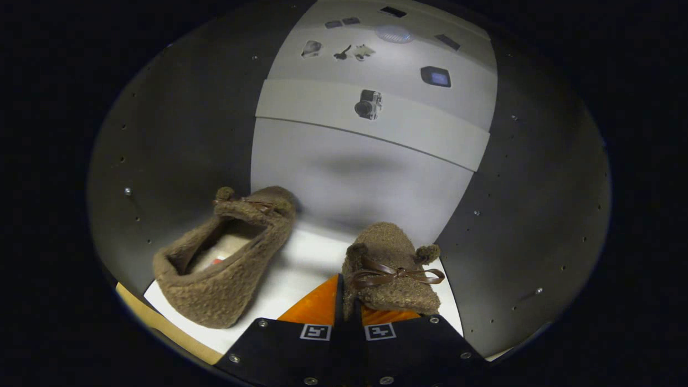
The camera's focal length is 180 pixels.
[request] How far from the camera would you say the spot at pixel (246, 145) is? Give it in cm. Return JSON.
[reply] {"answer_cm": 23.3}
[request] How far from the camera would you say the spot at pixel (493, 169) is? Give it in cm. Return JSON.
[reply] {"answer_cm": 16.8}
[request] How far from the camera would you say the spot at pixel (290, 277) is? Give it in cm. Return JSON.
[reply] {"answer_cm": 17.1}
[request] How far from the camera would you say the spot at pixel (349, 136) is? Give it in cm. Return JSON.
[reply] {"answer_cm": 22.1}
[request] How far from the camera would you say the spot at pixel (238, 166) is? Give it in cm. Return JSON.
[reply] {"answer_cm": 23.2}
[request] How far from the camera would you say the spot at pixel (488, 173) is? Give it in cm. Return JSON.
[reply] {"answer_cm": 17.9}
